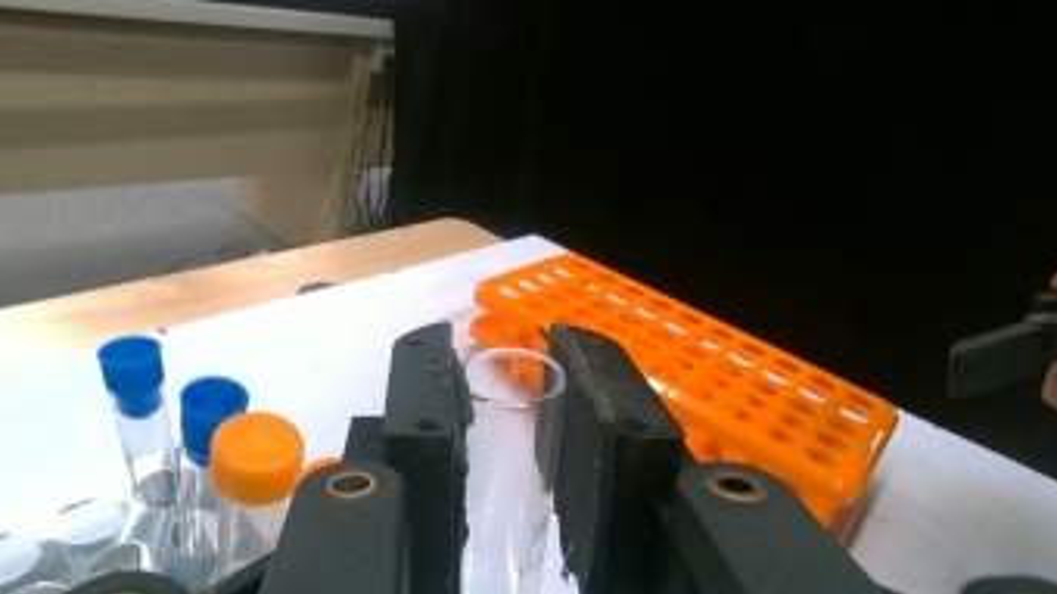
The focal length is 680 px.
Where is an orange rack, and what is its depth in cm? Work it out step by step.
Pixel: (769, 412)
Edge pixels: (493, 277), (872, 471)
Apparent size = √((872 − 493)² + (471 − 277)²) = 426 px
True size ≈ 24.4 cm
Distance from the camera = focal length × true size / apparent size = 680 × 24.4 / 426 = 38.9 cm
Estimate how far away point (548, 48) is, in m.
1.294
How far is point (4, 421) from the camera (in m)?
0.325
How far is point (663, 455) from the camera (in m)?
0.078
